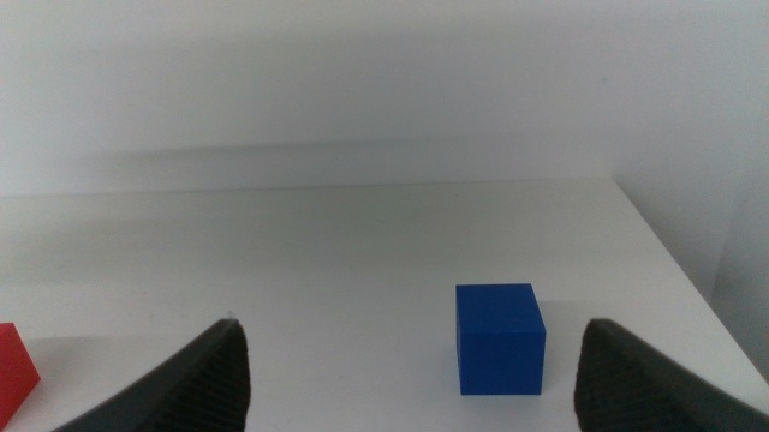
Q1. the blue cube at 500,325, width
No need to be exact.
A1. 5 cm

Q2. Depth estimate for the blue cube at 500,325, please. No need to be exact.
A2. 32 cm

